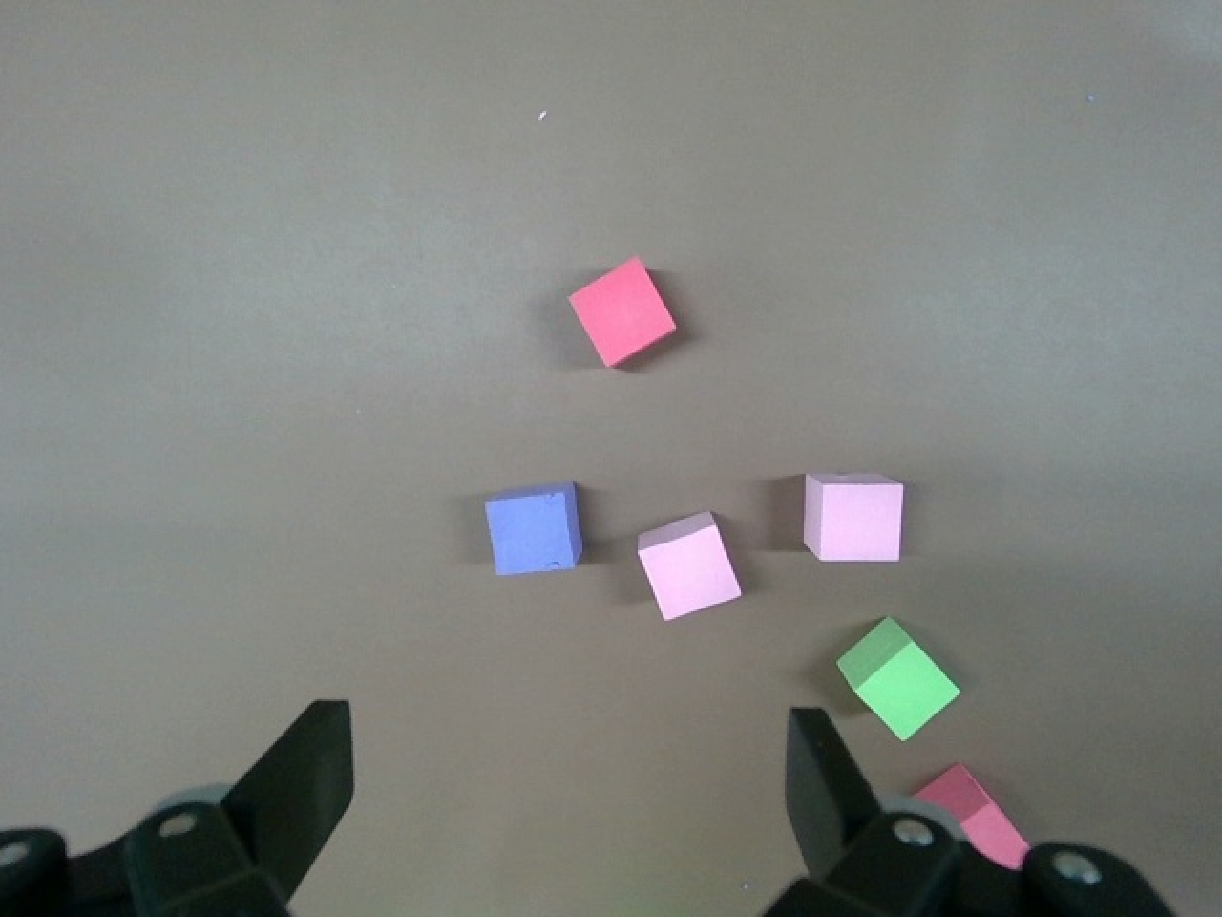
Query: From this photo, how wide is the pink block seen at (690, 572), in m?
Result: Close to 0.061 metres.
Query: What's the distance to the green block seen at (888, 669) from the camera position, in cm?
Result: The camera is 57.1 centimetres from the green block seen at (888, 669).
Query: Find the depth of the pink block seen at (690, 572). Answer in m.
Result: I'd estimate 0.568 metres.
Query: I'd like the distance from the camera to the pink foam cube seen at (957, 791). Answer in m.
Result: Its depth is about 0.616 metres.
